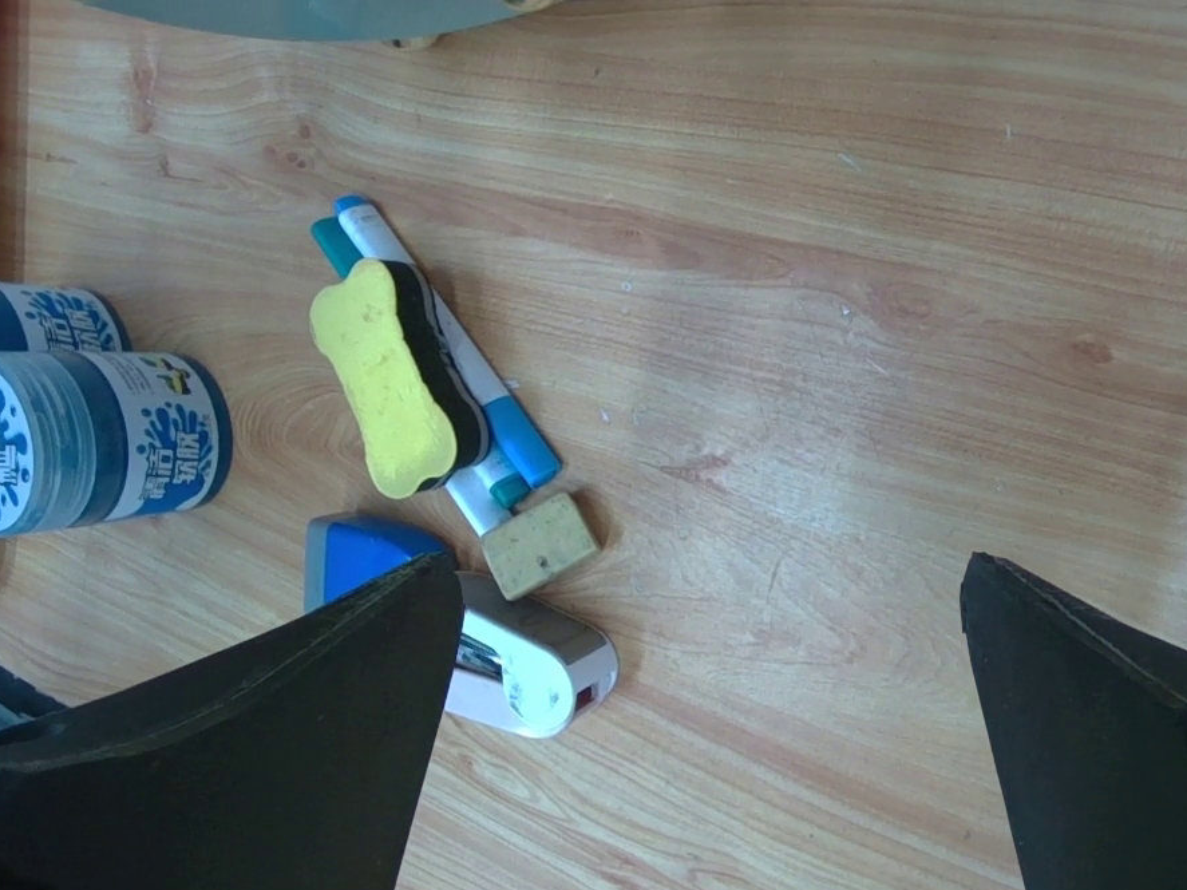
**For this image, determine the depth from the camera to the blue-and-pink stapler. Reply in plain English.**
The depth is 26.0 centimeters.

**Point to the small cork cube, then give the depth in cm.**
(x=541, y=545), 26.4 centimeters

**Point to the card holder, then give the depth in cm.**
I can't spot any card holder.

